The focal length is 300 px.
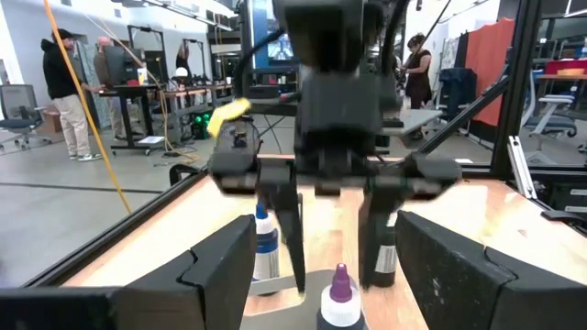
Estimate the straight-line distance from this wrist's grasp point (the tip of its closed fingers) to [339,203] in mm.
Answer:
488

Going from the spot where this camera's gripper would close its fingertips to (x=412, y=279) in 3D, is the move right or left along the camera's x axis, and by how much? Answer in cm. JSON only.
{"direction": "right", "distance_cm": 2.6}

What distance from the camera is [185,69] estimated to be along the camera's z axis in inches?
179.97

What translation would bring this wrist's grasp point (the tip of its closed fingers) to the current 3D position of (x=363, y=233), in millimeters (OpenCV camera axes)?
(38, 27, 100)

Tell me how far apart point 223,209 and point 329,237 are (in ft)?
0.721

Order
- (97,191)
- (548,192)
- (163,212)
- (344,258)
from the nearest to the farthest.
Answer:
(344,258), (163,212), (548,192), (97,191)

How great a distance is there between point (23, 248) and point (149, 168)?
1574mm

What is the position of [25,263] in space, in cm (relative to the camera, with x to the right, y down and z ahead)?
(-163.5, 57.8, 177.5)

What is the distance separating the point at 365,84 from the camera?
0.176 meters

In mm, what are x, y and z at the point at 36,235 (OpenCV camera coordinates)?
(-1853, 480, 2095)

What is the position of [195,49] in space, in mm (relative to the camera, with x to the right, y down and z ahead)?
(-1637, -1943, 4827)

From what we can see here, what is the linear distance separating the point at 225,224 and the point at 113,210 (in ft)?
7.887

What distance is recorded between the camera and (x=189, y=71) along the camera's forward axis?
4595 mm

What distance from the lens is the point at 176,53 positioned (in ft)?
15.784

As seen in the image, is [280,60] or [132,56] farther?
[132,56]

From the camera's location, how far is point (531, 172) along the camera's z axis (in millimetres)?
691

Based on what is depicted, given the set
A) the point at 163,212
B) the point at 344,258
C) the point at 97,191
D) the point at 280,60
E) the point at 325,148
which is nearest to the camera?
the point at 325,148

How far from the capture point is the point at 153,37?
432.3 centimetres

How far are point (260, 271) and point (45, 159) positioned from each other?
4.860 meters

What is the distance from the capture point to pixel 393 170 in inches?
8.70

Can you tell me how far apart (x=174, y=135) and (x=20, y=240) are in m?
2.422

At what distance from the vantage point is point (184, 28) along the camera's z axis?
4.856m

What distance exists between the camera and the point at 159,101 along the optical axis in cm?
408.0

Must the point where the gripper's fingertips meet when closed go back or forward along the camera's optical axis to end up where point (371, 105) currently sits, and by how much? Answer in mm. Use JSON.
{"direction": "forward", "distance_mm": 66}

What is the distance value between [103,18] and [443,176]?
5.603 metres

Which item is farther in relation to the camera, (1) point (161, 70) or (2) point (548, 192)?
(1) point (161, 70)

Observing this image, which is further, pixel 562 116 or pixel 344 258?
pixel 562 116
